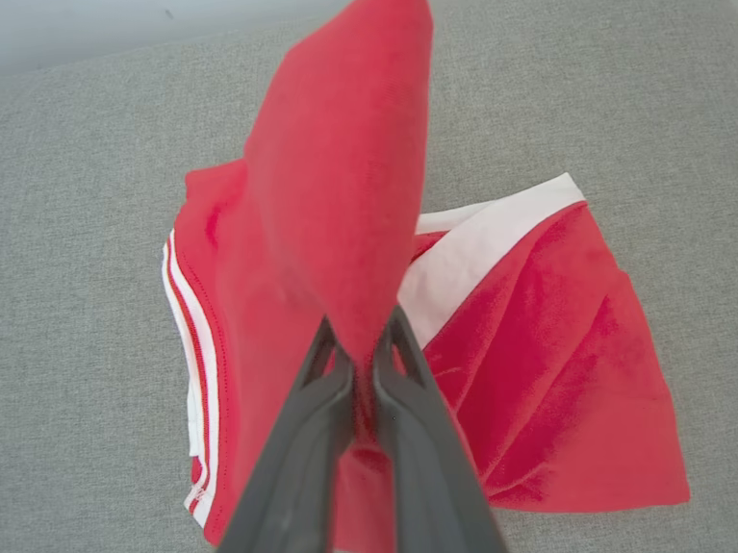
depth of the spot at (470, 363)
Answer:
~21.6 cm
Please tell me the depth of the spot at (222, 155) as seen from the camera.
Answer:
~28.8 cm
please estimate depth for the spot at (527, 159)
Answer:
~27.3 cm
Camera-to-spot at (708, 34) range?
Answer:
~29.4 cm
